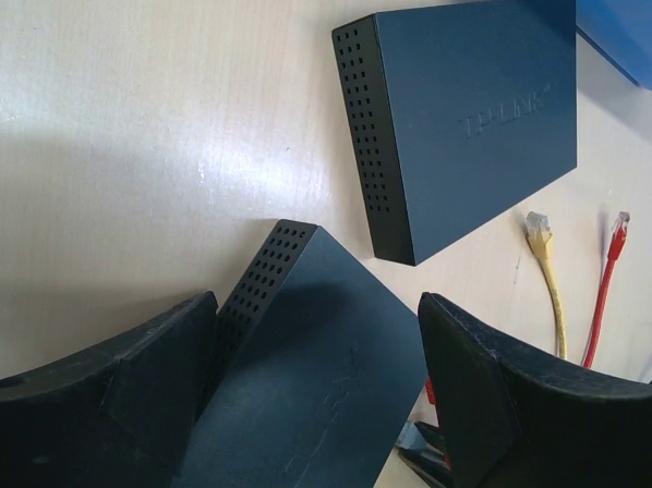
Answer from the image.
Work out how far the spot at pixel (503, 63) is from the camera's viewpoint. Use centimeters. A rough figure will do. 20 cm
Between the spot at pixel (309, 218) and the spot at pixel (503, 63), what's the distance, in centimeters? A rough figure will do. 12 cm
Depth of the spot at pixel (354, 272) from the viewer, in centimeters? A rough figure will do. 16 cm
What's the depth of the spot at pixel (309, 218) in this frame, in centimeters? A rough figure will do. 17 cm
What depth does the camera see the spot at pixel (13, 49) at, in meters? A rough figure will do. 0.11 m
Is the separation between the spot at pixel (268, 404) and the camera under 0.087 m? No
